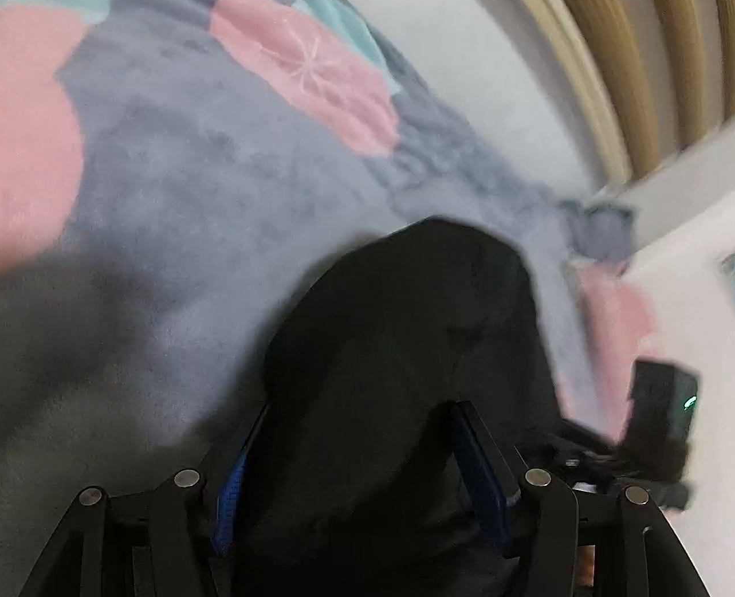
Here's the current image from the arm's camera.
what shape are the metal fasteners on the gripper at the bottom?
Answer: round
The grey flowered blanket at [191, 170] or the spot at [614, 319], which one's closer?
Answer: The grey flowered blanket.
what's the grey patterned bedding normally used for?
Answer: It's used to cover a bed and keep someone warm.
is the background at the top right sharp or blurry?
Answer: blurry
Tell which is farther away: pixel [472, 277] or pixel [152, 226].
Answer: Pixel [472, 277].
